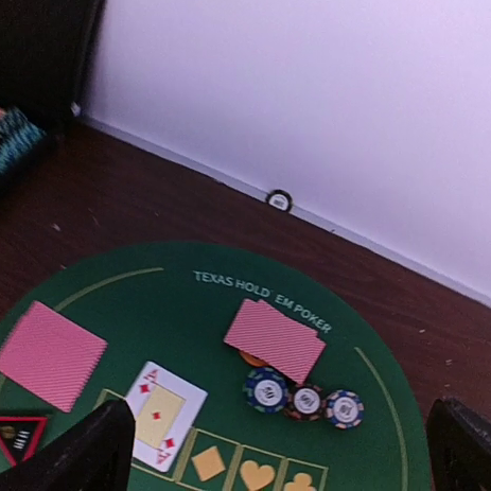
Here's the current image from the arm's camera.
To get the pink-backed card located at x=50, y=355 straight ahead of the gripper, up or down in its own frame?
down
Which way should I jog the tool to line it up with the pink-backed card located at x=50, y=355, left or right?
left
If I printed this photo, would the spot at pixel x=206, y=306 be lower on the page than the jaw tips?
no
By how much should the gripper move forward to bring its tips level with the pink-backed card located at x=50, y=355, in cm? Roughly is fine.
about 15cm
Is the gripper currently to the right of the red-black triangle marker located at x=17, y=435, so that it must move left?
yes
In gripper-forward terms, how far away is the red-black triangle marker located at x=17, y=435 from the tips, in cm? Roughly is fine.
about 7cm
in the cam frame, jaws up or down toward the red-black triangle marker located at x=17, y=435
down
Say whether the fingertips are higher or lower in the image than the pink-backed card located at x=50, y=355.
lower
